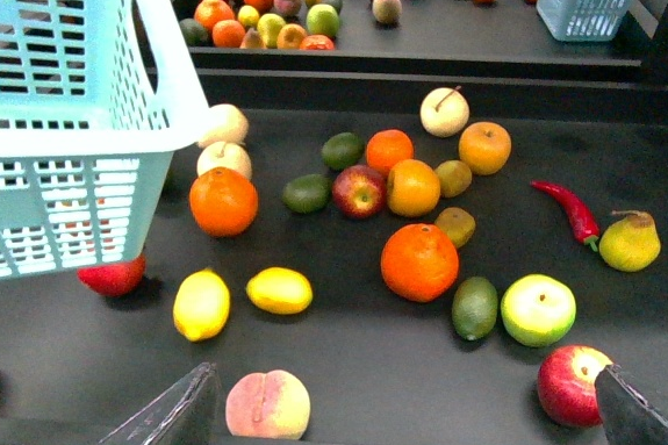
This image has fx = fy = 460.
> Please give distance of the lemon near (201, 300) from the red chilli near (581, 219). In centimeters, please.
Approximately 53.8 cm.
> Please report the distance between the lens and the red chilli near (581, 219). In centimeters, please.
Approximately 67.7 cm.
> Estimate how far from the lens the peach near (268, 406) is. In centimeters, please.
Approximately 44.4 cm.
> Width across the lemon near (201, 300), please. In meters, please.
Approximately 0.061 m.
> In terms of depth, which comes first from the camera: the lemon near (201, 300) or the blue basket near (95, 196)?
The blue basket.
